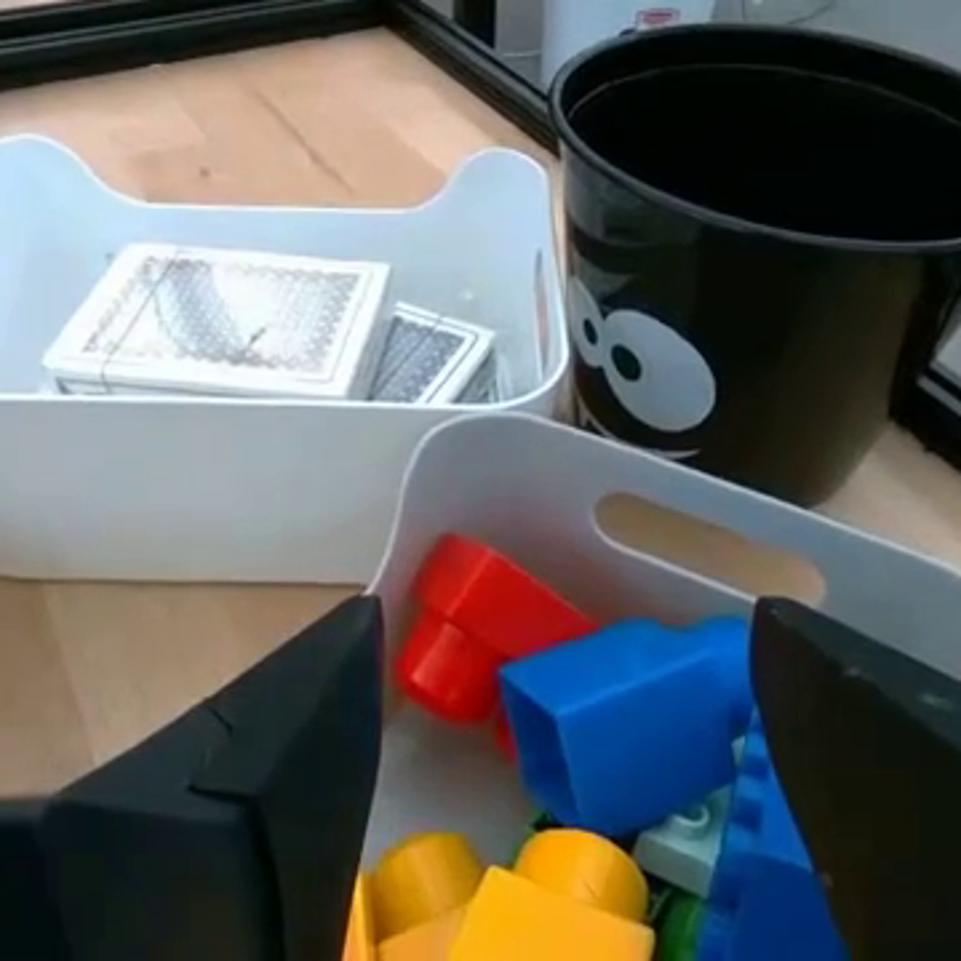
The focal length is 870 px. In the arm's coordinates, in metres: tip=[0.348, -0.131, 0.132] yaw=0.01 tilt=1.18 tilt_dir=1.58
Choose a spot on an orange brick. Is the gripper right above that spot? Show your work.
Orange brick: at (527, 922)
Where the gripper would land: (548, 863)
Offset right in the picture ≈ -0.004 m
Offset up in the picture ≈ -0.013 m
Picture right, in the arm's axes = (cos(yaw), sin(yaw)) = (cos(0.01), sin(0.01)) = (1.000, 0.010)
Picture up, in the arm's axes = (-sin(yaw), cos(yaw)) = (-0.010, 1.000)
Move = offset right × picture right + offset up × picture up = -0.004 × (1.000, 0.010) + (-0.013) × (-0.010, 1.000) = (-0.004, -0.013) m
New position = tip + move = (0.348, -0.131) + (-0.004, -0.013) = (0.344, -0.144) m
Length of the move = √((-0.004)² + (-0.013)²) = 0.014 m
Lined up (within 0.02 m)? 0.014 < 0.02, so yes
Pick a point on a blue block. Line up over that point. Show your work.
Blue block: at (628, 703)
Where the gripper would land: (548, 863)
Offset right in the picture ≈ 0.017 m
Offset up in the picture ≈ 0.027 m
Picture right, in the arm's axes = (cos(yaw), sin(yaw)) = (cos(0.01), sin(0.01)) = (1.000, 0.010)
Picture up, in the arm's axes = (-sin(yaw), cos(yaw)) = (-0.010, 1.000)
Move = offset right × picture right + offset up × picture up = 0.017 × (1.000, 0.010) + 0.027 × (-0.010, 1.000) = (0.017, 0.027) m
New position = tip + move = (0.348, -0.131) + (0.017, 0.027) = (0.365, -0.104) m
Length of the move = √(0.017² + 0.027²) = 0.032 m
Lined up to begin with (within 0.02 m)? 0.032 ≥ 0.02, so no
